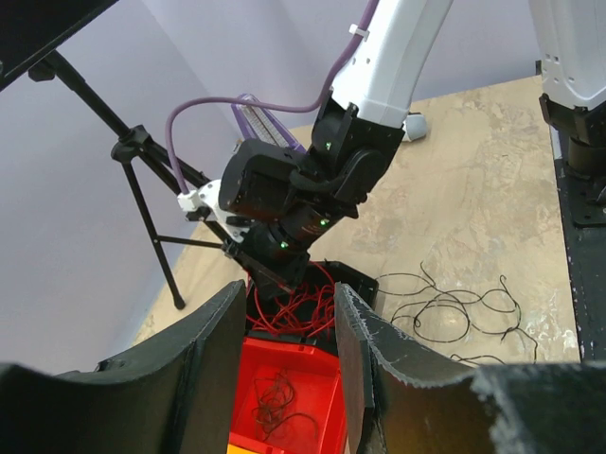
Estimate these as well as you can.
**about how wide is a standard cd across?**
about 12 cm

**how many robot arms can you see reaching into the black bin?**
just one arm is reaching into it.

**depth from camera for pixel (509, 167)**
56.8 cm

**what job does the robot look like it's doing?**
it looks like it's sorting cables or wires into bins.

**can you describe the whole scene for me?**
a white and black robot arm with a purple cable reaches down to a black bin holding red cables, next to a red bin with a few thin dark wires in it. more dark wire lies loose on a tan surface, and a black tripod-like stand is off to the left. dark gripper fingers poke in from the bottom edge.

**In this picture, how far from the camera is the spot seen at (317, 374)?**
48.8 cm

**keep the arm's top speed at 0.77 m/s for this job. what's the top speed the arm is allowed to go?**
0.77 m/s

